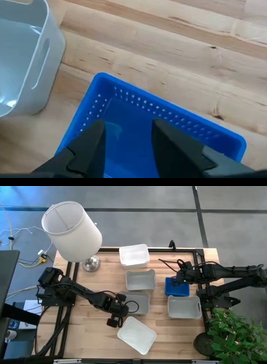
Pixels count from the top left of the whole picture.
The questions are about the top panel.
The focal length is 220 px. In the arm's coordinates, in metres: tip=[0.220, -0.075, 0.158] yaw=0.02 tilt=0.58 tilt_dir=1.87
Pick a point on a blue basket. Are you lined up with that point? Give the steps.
Blue basket: pixel (133, 139)
Going straight down, the gripper lands at: (139, 130)
Offset right in the image ≈ -0.007 m
Offset up in the image ≈ -0.011 m
Image right, in the arm's axes = (cos(yaw), sin(yaw)) = (cos(0.02), sin(0.02)) = (1.000, 0.020)
Image up, in the arm's axes = (-sin(yaw), cos(yaw)) = (-0.020, 1.000)
Move = offset right × image right + offset up × image up = -0.007 × (1.000, 0.020) + (-0.011) × (-0.020, 1.000) = (-0.007, -0.011) m
Goal = tip + move = (0.220, -0.075) + (-0.007, -0.011) = (0.213, -0.086) m
Distance to move = √((-0.007)² + (-0.011)²) = 0.013 m
Lined up (within 0.02 m)? 0.013 < 0.02, so yes
